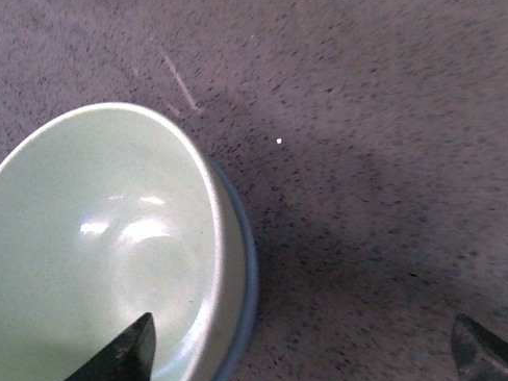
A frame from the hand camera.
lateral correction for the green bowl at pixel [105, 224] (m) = left: 0.09
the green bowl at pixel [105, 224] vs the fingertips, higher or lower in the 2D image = higher
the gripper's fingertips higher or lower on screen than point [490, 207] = lower
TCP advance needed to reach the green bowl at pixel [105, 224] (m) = 0.11
